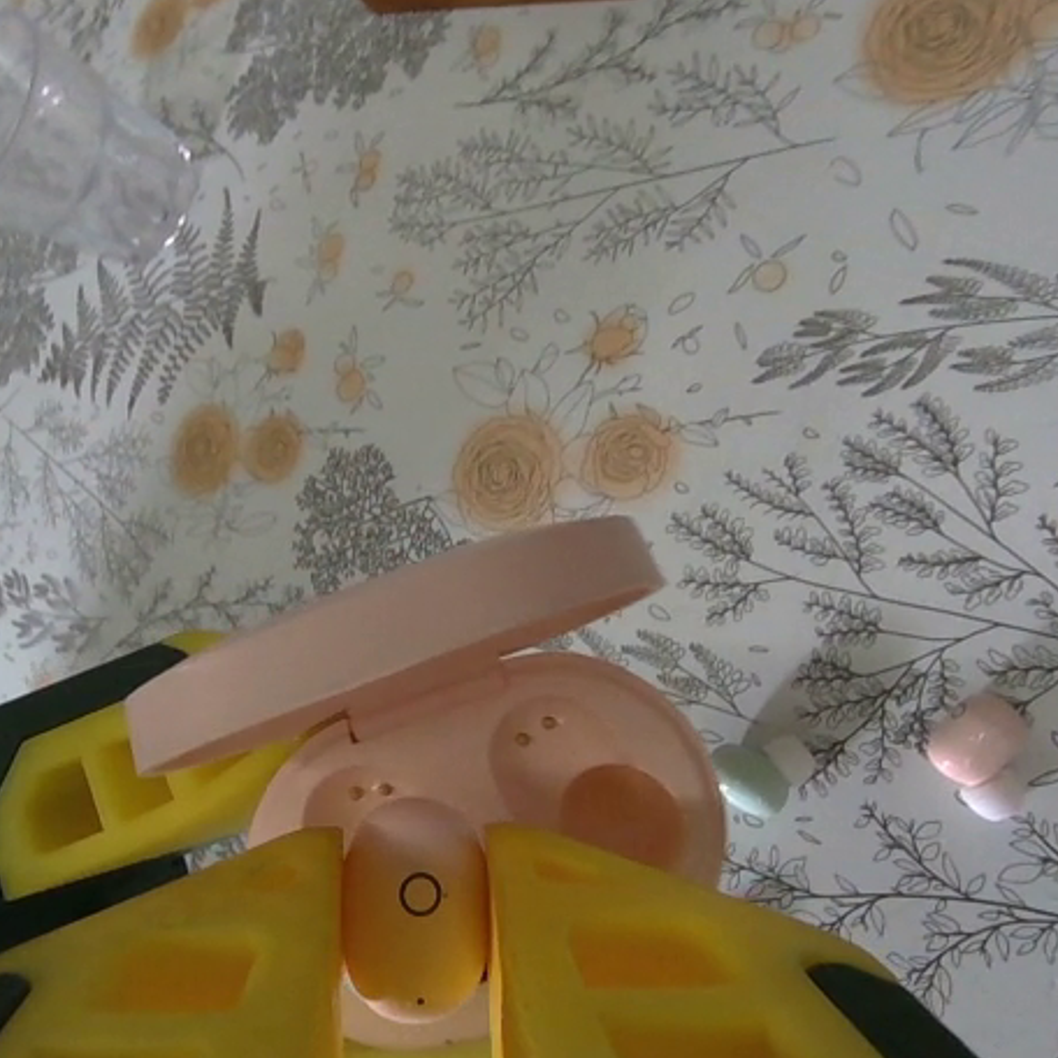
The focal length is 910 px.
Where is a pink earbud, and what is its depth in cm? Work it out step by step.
Location: (977, 745)
Endpoints: (958, 783), (1026, 728)
Apparent size = √((1026 - 958)² + (783 - 728)²) = 87 px
True size ≈ 1.9 cm
Distance = focal length · true size / apparent size = 910 · 1.9 / 87 = 19.9 cm
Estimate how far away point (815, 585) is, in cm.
23.9
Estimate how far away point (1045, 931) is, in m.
0.200
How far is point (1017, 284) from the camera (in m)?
0.223
